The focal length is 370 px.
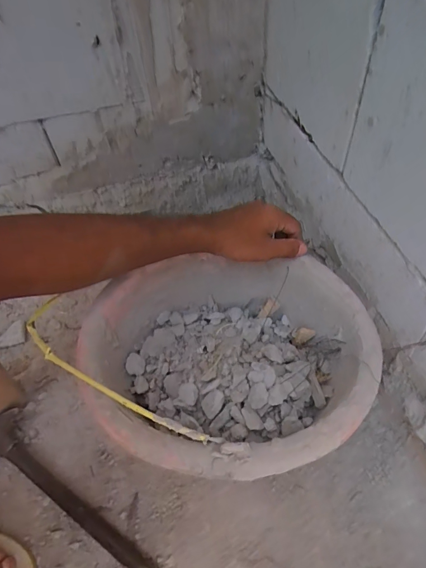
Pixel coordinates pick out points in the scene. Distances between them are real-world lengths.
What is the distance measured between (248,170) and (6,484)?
0.70 m

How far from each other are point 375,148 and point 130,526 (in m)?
0.52

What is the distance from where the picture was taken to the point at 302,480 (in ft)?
1.57

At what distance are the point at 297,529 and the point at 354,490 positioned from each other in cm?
8.4

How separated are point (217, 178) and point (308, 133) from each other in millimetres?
283

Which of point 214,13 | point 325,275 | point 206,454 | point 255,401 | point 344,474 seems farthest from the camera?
point 214,13

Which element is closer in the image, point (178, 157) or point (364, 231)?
point (364, 231)

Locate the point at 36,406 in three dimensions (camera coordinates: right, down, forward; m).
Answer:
(-0.260, 0.179, 0.545)

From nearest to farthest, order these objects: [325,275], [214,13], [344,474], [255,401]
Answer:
[255,401] < [325,275] < [344,474] < [214,13]

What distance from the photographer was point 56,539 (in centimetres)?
44.3

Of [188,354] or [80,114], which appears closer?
[188,354]

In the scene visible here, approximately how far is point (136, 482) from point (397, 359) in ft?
1.20

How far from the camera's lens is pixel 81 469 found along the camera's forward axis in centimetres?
49.1

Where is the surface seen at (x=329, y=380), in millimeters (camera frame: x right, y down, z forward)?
(130, 109, 418)

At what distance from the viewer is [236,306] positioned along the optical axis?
0.52 metres

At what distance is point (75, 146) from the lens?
681 mm

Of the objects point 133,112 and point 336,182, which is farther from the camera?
point 133,112

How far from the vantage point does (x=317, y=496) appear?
1.529 feet

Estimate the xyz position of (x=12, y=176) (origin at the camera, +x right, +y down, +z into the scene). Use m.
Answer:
(-0.375, -0.201, 0.692)

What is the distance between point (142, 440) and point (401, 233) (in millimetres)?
326

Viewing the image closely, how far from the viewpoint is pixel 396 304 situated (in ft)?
1.42

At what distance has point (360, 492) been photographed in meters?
0.46

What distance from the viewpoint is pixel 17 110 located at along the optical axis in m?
0.69
